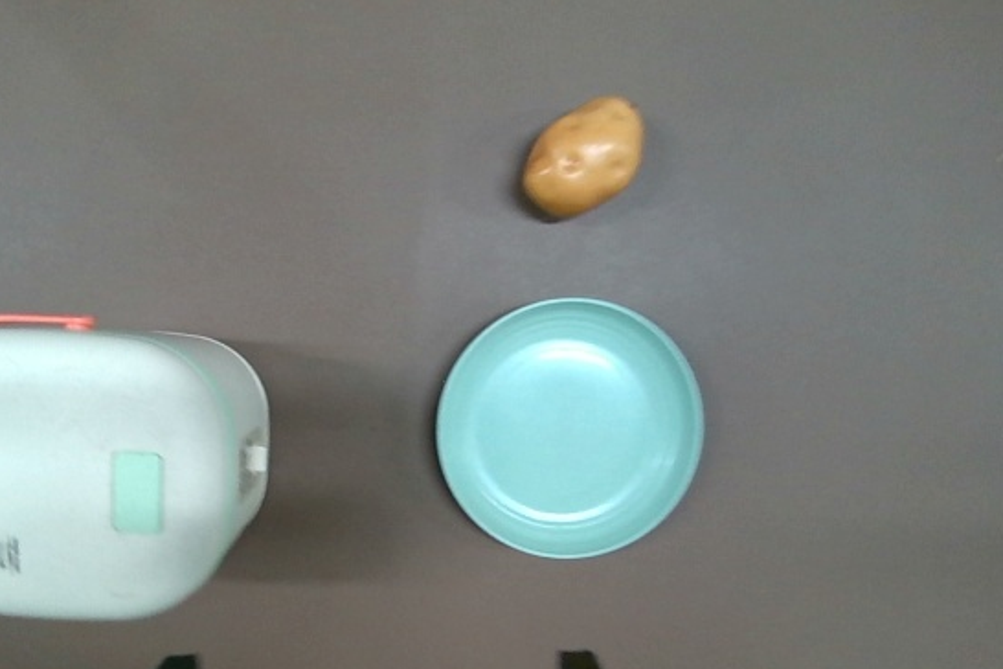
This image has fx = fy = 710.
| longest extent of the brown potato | 3.7 inches |
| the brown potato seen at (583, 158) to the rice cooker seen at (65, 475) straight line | 14.7 inches |
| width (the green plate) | 8.0 inches |
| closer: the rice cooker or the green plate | The rice cooker |
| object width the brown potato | 2.6 inches |
